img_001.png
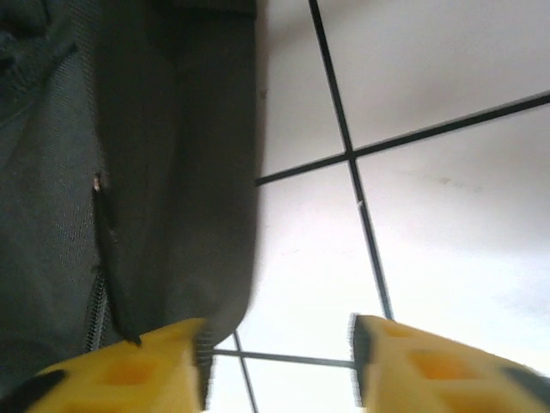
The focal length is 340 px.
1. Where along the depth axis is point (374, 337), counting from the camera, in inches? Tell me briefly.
3.1 in, roughly.
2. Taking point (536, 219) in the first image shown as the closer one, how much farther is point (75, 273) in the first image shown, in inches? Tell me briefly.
2.3 in, approximately.
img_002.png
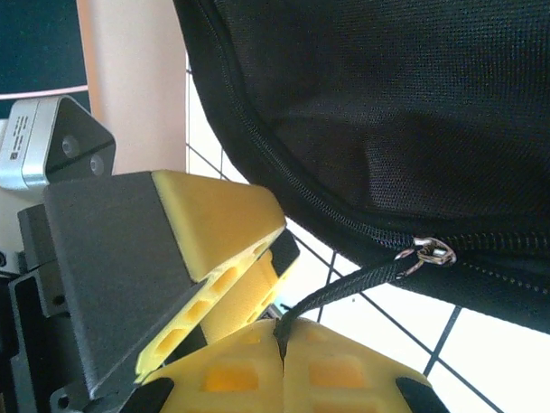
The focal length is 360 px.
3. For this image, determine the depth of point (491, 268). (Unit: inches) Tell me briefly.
3.8 in, roughly.
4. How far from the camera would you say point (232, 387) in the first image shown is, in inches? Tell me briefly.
The depth is 8.8 in.
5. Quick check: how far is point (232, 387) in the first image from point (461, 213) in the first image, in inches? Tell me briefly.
Somewhere around 7.0 in.
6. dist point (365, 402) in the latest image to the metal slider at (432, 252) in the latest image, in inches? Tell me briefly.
2.3 in
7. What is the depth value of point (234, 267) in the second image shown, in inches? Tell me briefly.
That's 3.9 in.
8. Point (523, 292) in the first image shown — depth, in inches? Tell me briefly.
Depth: 4.9 in.
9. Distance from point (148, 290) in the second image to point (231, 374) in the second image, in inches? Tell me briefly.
My estimate is 1.1 in.
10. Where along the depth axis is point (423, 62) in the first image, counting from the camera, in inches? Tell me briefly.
Around 5.1 in.
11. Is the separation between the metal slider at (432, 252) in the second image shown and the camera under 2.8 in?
No
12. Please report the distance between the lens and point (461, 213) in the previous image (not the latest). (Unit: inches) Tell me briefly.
Estimated at 5.2 in.
